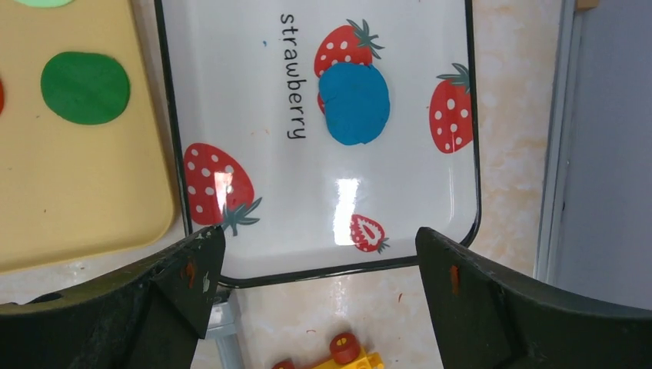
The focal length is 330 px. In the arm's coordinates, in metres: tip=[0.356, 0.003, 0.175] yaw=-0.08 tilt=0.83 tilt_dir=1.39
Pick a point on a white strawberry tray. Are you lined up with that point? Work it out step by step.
White strawberry tray: pixel (322, 204)
Where the gripper would land, going straight down: (300, 201)
Offset right in the image ~ 0.020 m
Offset up in the image ~ -0.002 m
Image right, in the arm's axes = (cos(yaw), sin(yaw)) = (cos(-0.08), sin(-0.08)) = (0.997, -0.080)
Image up, in the arm's axes = (-sin(yaw), cos(yaw)) = (0.080, 0.997)
Move = offset right * image right + offset up * image up = 0.020 * (0.997, -0.080) + (-0.002) * (0.080, 0.997) = (0.020, -0.004) m
Goal = tip + move = (0.356, 0.003) + (0.020, -0.004) = (0.376, -0.001) m
Distance to move = sqrt(0.020**2 + (-0.004)**2) = 0.02040 m
Lined up (within 0.02 m)? 0.02040 >= 0.02, so no
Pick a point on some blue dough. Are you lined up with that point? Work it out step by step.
Blue dough: pixel (354, 91)
Where the gripper would land, going straight down: (300, 201)
Offset right in the image ~ 0.046 m
Offset up in the image ~ 0.098 m
Image right, in the arm's axes = (cos(yaw), sin(yaw)) = (cos(-0.08), sin(-0.08)) = (0.997, -0.080)
Image up, in the arm's axes = (-sin(yaw), cos(yaw)) = (0.080, 0.997)
Move = offset right * image right + offset up * image up = 0.046 * (0.997, -0.080) + 0.098 * (0.080, 0.997) = (0.054, 0.094) m
Goal = tip + move = (0.356, 0.003) + (0.054, 0.094) = (0.410, 0.097) m
Distance to move = sqrt(0.054**2 + 0.094**2) = 0.108 m
Lined up (within 0.02 m)? 0.108 >= 0.02, so no
